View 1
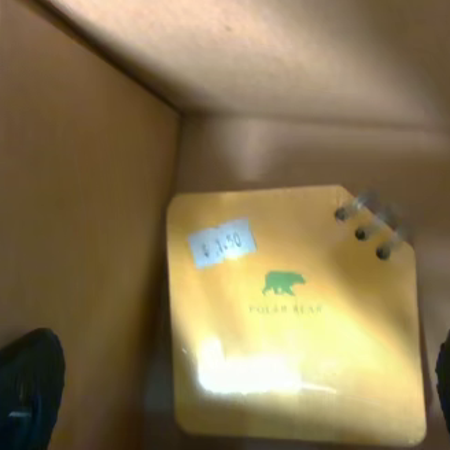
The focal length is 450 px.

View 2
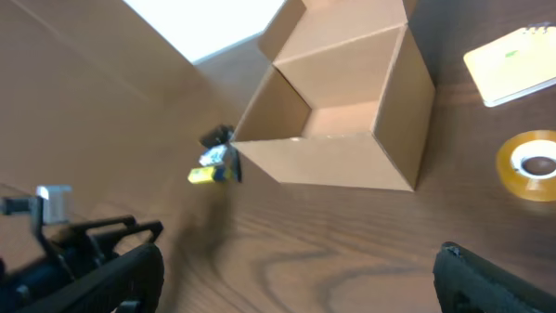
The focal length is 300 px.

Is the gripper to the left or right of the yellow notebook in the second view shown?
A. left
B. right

A

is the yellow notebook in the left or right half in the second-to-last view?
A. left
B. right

B

